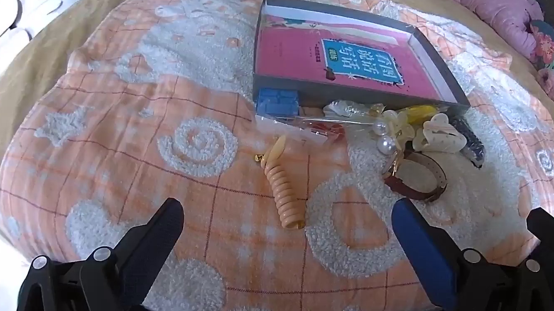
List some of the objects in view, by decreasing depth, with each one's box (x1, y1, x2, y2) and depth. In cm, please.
1. white hair claw clip: [412, 113, 467, 153]; 26.0 cm
2. blue plastic block: [257, 88, 299, 117]; 25.1 cm
3. brown leather watch: [384, 150, 447, 202]; 22.3 cm
4. orange spiral hair tie: [257, 135, 305, 230]; 19.2 cm

